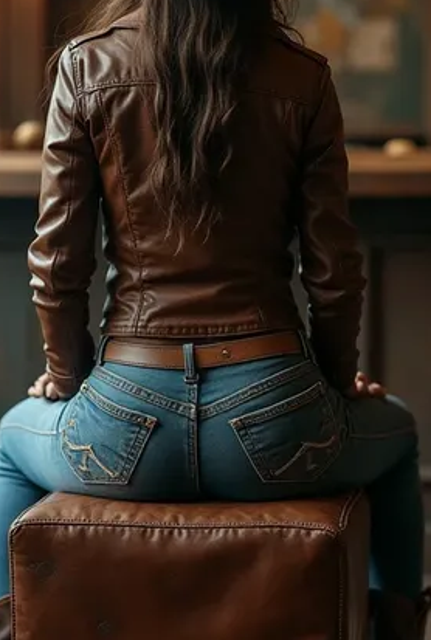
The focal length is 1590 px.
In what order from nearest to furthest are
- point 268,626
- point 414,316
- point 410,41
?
point 268,626 < point 414,316 < point 410,41

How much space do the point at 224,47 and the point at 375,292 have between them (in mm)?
1440

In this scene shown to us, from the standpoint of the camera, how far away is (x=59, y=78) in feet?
6.96

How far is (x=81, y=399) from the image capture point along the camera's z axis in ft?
7.01

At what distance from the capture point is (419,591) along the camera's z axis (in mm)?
2391

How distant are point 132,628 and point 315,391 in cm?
39

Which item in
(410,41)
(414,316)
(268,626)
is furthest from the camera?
(410,41)

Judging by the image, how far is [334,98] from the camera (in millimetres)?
2135

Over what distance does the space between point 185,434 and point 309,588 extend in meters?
0.26

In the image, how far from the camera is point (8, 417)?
230 cm

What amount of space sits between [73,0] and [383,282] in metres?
2.10

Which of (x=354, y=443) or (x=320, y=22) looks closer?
(x=354, y=443)

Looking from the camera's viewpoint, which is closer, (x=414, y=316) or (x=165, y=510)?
(x=165, y=510)

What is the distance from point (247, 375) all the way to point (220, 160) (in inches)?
11.2

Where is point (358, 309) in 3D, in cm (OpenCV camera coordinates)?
(20, -2, 221)

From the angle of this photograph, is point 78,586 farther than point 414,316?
No

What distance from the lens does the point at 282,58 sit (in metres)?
2.12

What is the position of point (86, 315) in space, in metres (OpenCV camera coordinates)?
(-0.18, -0.01, 2.22)

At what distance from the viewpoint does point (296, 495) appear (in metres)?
2.10

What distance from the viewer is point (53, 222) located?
2134mm

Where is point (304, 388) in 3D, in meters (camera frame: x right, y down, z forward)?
(0.12, 0.09, 2.08)

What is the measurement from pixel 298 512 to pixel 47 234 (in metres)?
0.50

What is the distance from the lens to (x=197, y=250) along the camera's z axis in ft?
6.84
